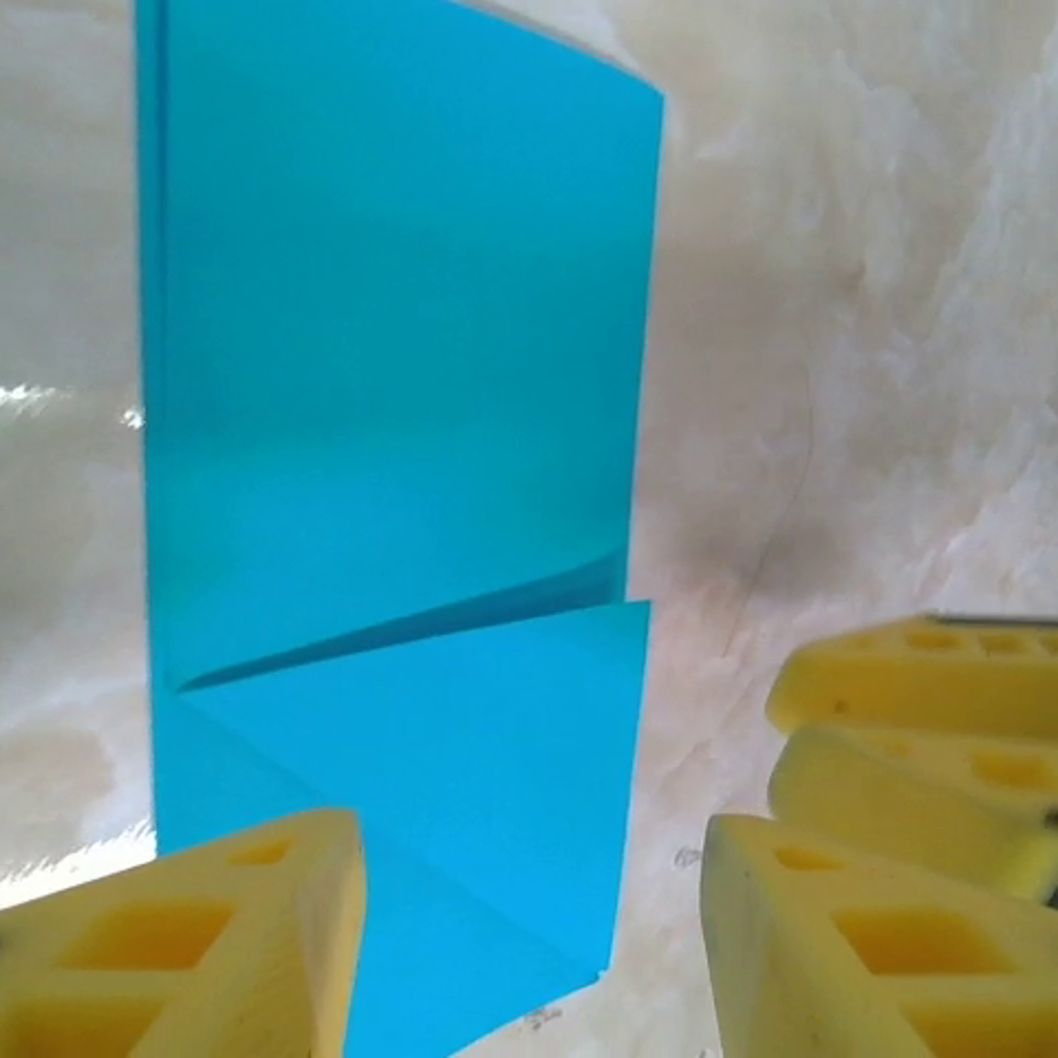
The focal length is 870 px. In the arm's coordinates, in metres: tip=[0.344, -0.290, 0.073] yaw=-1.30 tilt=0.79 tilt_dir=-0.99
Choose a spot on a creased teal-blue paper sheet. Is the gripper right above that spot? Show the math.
Creased teal-blue paper sheet: pixel (397, 192)
Where the gripper would land: (274, 691)
Gap right in the picture: about 0.024 m
Gap up in the picture: about 0.076 m
Picture right, in the arm's axes = (cos(yaw), sin(yaw)) = (cos(-1.30), sin(-1.30)) = (0.267, -0.964)
Picture up, in the arm's axes = (-sin(yaw), cos(yaw)) = (0.964, 0.267)
Move = gap right * picture right + gap up * picture up = 0.024 * (0.267, -0.964) + 0.076 * (0.964, 0.267) = (0.080, -0.003) m
Goal = tip + move = (0.344, -0.290) + (0.080, -0.003) = (0.424, -0.293) m
Distance to move = sqrt(0.080^2 + (-0.003)^2) = 0.080 m
Lined up (within 0.02 m)? 0.080 >= 0.02, so no
